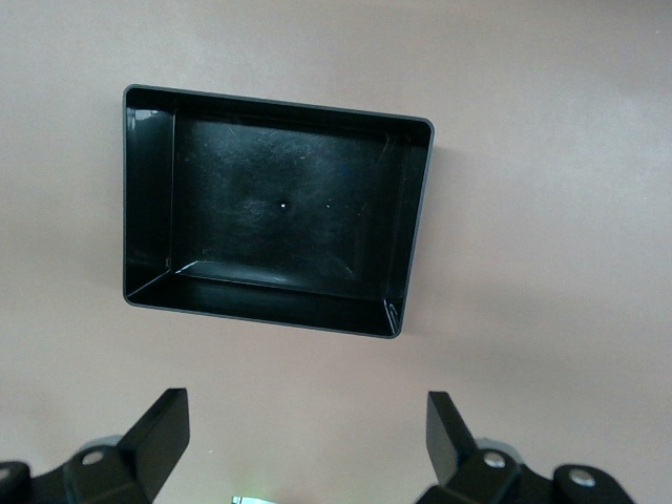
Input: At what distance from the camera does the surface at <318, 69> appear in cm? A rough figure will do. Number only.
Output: 50
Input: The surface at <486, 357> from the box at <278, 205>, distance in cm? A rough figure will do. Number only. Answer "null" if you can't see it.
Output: 36
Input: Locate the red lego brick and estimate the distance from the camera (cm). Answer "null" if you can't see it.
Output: null
